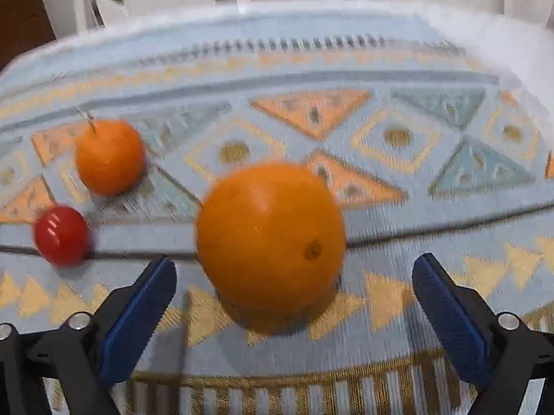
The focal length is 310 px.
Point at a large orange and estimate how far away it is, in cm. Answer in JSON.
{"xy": [271, 235], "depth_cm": 9.6}
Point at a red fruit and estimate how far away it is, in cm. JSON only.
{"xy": [62, 235], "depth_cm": 12.0}
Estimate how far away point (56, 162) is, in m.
0.181
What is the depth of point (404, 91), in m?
0.215
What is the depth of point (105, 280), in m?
0.131
